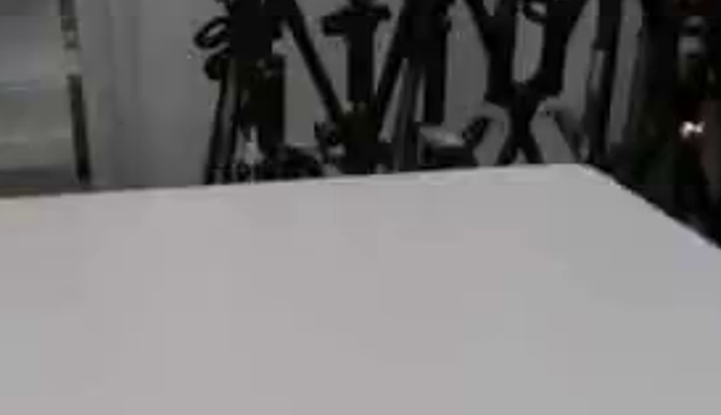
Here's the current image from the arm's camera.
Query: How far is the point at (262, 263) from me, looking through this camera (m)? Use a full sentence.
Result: In camera coordinates, the point at (262, 263) has a depth of 0.578 metres.
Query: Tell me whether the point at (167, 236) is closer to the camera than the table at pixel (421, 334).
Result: no
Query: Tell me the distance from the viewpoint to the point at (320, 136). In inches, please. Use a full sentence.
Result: From the lens, the point at (320, 136) is about 51.9 inches away.
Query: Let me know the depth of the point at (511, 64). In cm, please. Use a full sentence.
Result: In camera coordinates, the point at (511, 64) has a depth of 147.0 centimetres.
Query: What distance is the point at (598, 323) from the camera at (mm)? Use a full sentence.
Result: The camera is separated from the point at (598, 323) by 500 millimetres.
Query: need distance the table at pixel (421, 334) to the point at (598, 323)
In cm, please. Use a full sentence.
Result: The actual distance between the table at pixel (421, 334) and the point at (598, 323) is close to 9.7 centimetres.
